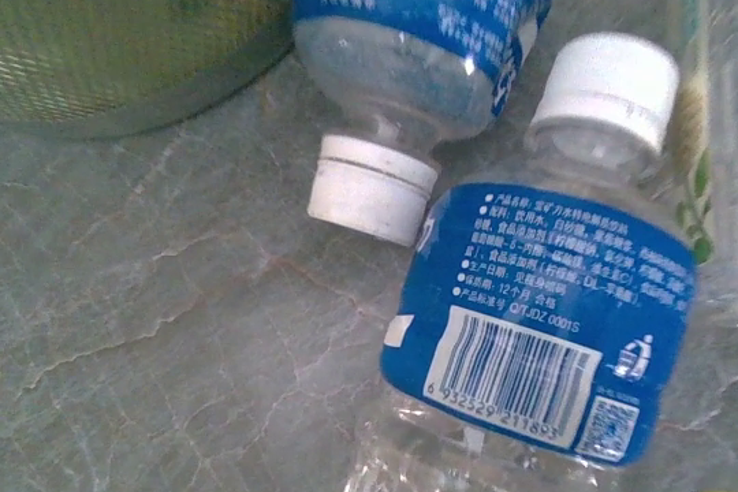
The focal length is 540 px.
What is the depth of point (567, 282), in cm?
9.8
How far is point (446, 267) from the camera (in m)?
0.109
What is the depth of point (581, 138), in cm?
11.7
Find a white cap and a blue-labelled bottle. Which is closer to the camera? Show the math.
White cap: at (372, 190), depth ~ 12.8 cm
Blue-labelled bottle: at (536, 334), depth ~ 9.8 cm
Comparison: 9.8 < 12.8
Answer: blue-labelled bottle
